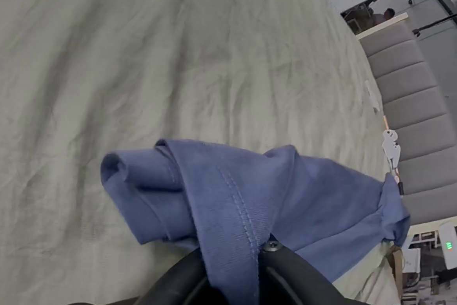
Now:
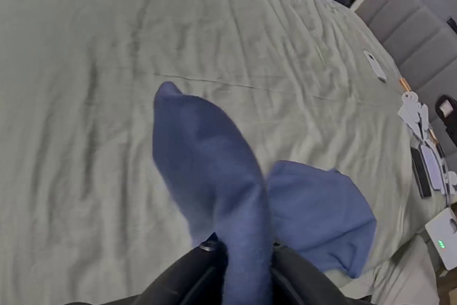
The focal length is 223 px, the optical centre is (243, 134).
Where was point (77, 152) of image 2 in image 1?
[168, 70]
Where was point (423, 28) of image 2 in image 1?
[418, 81]
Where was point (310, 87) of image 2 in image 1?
[347, 98]
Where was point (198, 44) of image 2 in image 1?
[283, 10]
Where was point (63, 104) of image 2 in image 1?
out of view
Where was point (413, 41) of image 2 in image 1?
[404, 88]
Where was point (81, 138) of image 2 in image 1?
[176, 51]
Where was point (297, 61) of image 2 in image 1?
[338, 69]
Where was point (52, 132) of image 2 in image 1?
[125, 16]
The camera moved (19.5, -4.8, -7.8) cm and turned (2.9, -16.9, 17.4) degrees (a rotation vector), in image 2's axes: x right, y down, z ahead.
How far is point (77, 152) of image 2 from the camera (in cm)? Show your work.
Same point in image 1: (168, 70)
Lens distortion: too large to triangulate
Depth by eye ≈ 23.4 cm
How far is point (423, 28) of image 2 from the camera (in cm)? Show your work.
Same point in image 1: (418, 81)
Lens distortion: too large to triangulate
Depth by eye ≈ 72.6 cm
